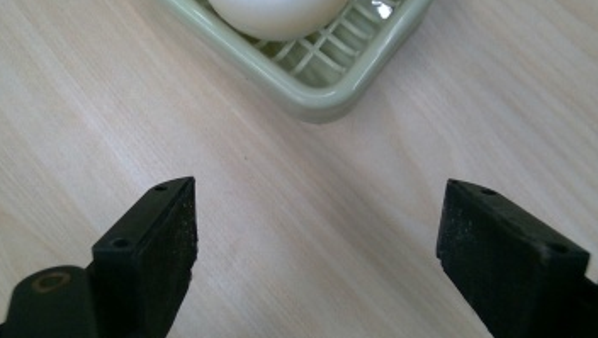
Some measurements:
**depth from camera for the spot at x=483, y=9**
0.174 m

**How far from the camera would you say the soap dish at pixel x=316, y=97 is?**
0.145 m

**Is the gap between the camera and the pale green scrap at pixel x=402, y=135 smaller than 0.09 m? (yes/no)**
not visible

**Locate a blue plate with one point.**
no blue plate in view

